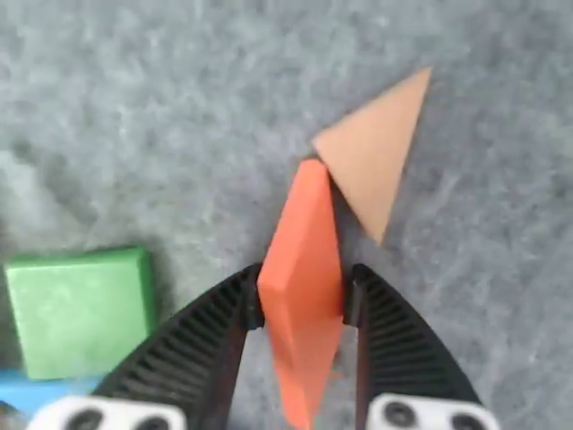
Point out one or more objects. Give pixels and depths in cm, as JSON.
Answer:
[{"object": "tan triangle", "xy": [372, 161], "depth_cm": 10.3}]

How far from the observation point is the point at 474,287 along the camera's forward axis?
0.399 ft

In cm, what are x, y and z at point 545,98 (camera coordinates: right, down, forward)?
(7.1, -3.0, 10.9)

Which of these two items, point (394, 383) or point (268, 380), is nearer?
point (394, 383)

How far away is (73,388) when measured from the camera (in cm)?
11.6

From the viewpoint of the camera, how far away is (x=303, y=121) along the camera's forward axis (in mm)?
108

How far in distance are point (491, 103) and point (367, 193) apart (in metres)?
0.042

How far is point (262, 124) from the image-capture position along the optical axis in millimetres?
108

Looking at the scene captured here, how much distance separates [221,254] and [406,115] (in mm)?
62

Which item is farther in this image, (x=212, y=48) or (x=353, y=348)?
(x=353, y=348)

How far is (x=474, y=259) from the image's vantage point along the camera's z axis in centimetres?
12.0

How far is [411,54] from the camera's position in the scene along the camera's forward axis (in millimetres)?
105

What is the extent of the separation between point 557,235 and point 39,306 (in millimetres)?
146

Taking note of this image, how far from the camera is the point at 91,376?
0.116 meters

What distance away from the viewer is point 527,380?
5.13 inches

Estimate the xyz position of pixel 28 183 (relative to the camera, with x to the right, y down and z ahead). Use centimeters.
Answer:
(-6.6, -0.7, 10.6)

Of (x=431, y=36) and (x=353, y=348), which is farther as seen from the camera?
(x=353, y=348)

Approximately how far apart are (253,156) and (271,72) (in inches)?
0.87
